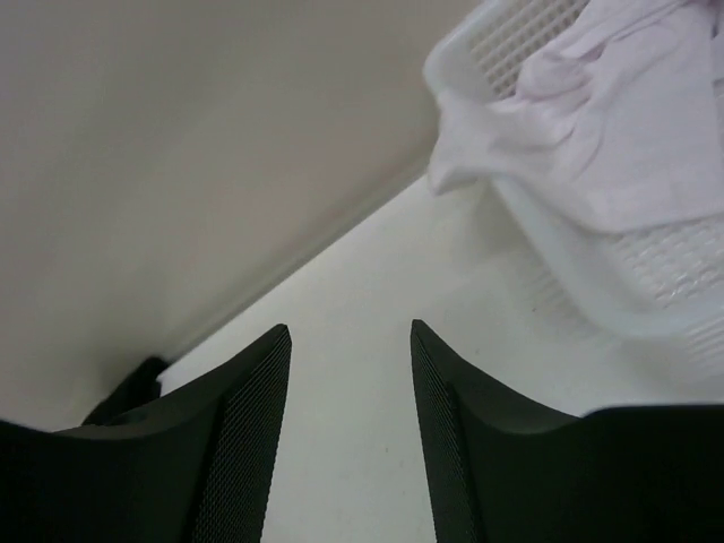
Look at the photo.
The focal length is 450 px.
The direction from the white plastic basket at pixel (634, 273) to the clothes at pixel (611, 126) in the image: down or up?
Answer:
up
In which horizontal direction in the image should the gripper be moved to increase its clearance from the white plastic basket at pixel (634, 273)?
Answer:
left
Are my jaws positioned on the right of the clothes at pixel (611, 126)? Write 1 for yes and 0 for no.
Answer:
0
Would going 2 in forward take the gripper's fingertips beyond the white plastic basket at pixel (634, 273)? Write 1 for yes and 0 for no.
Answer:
0
